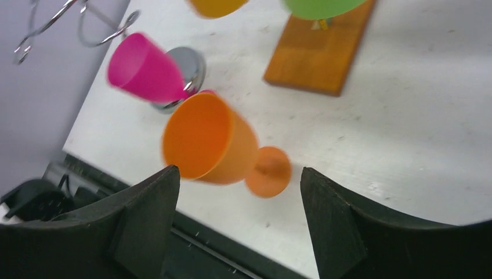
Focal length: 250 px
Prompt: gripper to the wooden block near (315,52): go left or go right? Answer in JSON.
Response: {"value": "right"}

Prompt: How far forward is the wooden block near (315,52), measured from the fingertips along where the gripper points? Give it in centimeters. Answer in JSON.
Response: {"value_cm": 24.8}

